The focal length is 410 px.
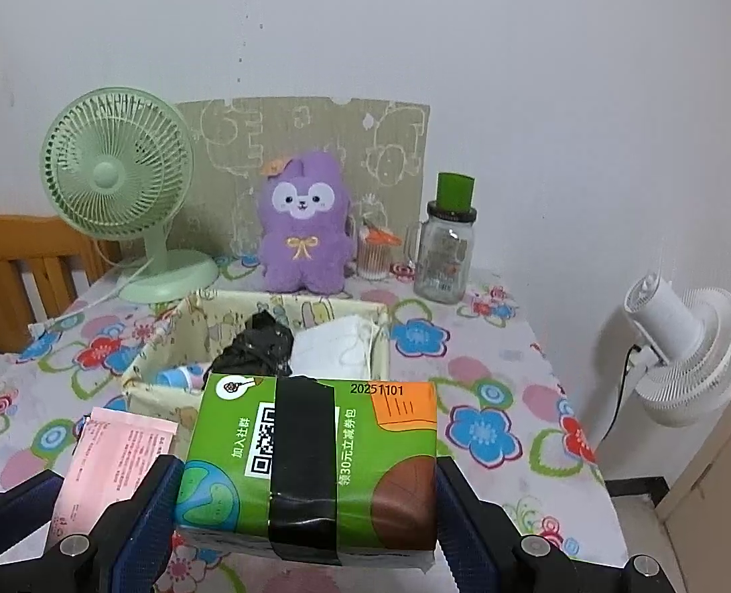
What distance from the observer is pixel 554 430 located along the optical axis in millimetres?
392

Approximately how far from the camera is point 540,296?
0.763 metres

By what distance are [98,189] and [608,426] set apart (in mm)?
968

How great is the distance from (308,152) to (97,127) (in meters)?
0.336

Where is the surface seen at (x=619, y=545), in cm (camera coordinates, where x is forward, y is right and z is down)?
(26.4, 23.6, 20.2)

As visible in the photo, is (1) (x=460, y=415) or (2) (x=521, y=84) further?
(2) (x=521, y=84)

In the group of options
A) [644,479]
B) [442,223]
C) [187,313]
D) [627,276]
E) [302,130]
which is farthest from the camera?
[644,479]

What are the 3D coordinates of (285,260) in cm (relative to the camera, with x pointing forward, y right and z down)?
(58.1, -11.2, -5.3)

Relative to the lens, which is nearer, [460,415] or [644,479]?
[460,415]

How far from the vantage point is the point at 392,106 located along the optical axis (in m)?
0.614

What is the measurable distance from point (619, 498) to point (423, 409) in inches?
58.04

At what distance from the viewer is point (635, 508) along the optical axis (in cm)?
106.9

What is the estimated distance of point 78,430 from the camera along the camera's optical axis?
32.2 centimetres

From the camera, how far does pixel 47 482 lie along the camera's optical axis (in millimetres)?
98

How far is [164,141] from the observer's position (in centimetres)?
43.5

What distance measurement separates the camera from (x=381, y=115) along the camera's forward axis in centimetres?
62.1

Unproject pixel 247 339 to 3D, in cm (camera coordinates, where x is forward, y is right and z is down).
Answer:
(33.5, -9.9, 3.6)

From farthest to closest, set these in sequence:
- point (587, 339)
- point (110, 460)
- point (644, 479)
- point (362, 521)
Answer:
point (644, 479) → point (587, 339) → point (110, 460) → point (362, 521)

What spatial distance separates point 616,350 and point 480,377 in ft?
1.883

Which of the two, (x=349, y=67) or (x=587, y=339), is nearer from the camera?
(x=349, y=67)

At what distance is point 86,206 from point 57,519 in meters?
0.467

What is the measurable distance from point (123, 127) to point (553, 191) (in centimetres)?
67.2

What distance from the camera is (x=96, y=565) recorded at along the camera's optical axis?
0.055 metres
